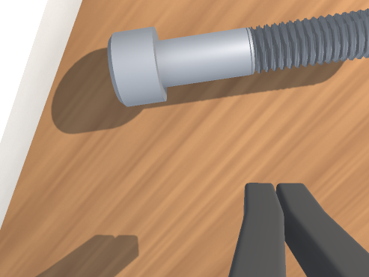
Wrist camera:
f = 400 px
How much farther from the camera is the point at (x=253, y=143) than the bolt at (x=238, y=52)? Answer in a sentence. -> The distance from the camera to the point at (x=253, y=143) exceeds that to the bolt at (x=238, y=52) by 0.039 m.
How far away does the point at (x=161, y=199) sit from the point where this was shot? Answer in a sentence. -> The point at (x=161, y=199) is at a depth of 0.206 m.
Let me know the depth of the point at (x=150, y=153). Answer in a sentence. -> In camera coordinates, the point at (x=150, y=153) has a depth of 0.198 m.
